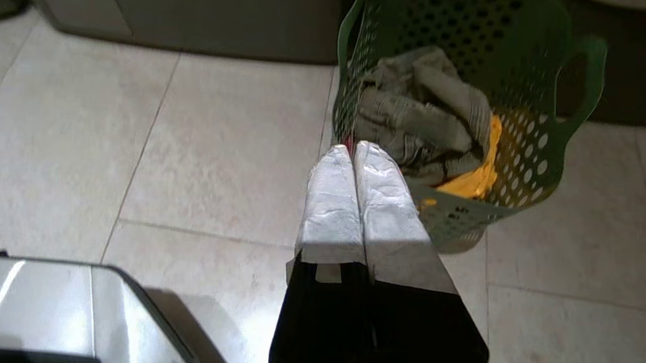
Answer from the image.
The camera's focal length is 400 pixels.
Question: Which has more distance from the camera: the basket @ <543, 28> or the point at <69, 12>?
Answer: The point at <69, 12> is more distant.

Question: Depth to the point at <239, 17>, please.
Answer: 0.762m or so.

Question: farther from camera: the point at <198, 278> or the point at <199, 55>?
Answer: My answer is the point at <199, 55>.

Question: I'd like the distance from the camera to the grey garment @ <423, 108>.
Answer: It's 0.634m away.

Question: Which is the more distant of the point at <299, 154> and the point at <481, 106>?
Answer: My answer is the point at <299, 154>.

Question: From the viewpoint of this shot, is the point at <435, 12> under 0.3m away? Return a boolean.
Answer: False

Question: Say how far the point at <481, 106> is from the grey garment @ <423, 108>.
Answer: Roughly 0.085m in a straight line.

